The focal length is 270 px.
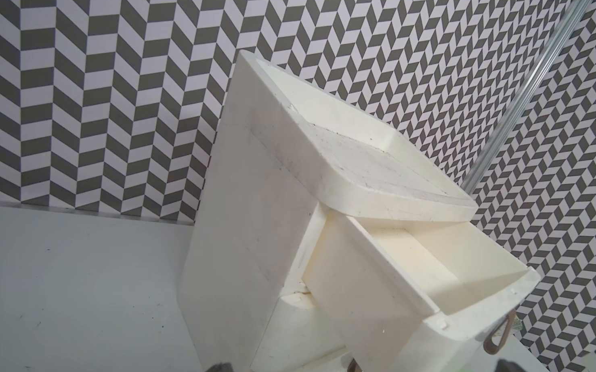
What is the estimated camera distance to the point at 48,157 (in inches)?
17.37

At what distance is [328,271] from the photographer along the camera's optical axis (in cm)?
18.4

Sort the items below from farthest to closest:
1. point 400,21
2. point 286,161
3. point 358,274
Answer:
point 400,21 > point 286,161 > point 358,274

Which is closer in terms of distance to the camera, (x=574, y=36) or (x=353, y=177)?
(x=353, y=177)

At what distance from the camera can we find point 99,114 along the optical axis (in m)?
0.440

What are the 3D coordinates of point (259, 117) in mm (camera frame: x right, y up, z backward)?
(-27, 49, -232)

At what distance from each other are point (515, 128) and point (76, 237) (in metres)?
0.994

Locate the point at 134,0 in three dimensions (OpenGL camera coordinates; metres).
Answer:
(-0.188, 0.206, -0.402)

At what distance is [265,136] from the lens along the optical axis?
0.223 meters

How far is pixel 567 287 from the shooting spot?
52.1 centimetres

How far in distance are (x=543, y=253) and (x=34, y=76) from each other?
987mm

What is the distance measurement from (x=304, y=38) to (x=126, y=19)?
0.233m

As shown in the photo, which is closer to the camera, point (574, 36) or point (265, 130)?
point (265, 130)

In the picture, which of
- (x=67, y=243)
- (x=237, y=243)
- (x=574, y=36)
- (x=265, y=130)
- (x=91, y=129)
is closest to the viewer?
(x=265, y=130)

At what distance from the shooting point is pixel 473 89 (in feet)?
2.158

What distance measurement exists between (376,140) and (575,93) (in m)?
0.626

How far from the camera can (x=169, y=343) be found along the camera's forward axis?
311mm

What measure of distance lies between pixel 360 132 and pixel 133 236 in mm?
359

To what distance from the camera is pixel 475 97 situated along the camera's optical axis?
0.674m

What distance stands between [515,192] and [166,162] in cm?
84.2

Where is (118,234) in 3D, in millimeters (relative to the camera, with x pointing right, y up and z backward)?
(-244, -68, -435)

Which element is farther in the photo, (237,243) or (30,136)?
(30,136)

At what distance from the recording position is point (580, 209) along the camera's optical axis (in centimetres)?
53.4
